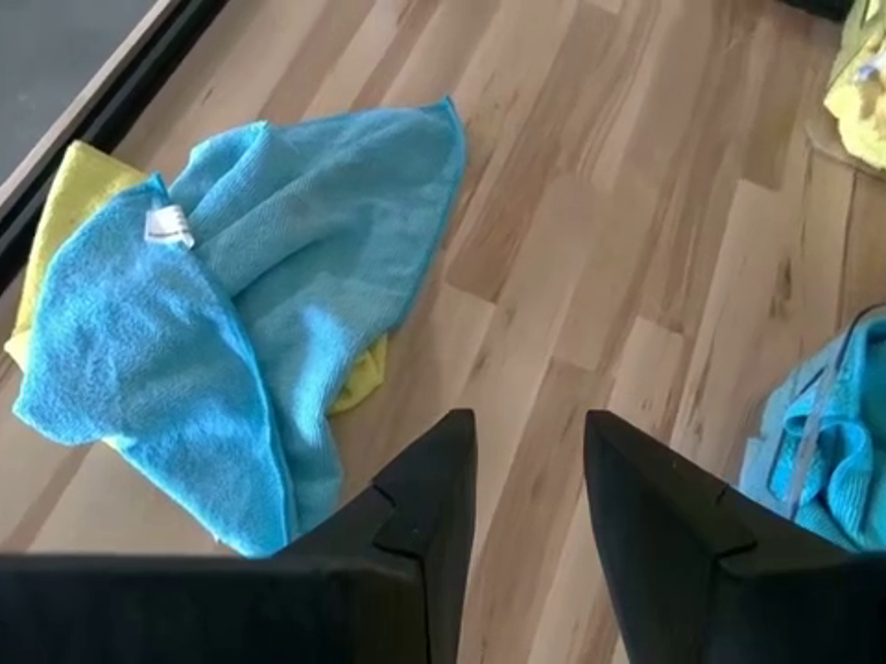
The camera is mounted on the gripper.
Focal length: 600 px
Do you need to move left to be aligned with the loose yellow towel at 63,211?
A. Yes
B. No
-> A
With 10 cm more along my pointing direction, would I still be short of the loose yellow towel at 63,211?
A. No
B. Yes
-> B
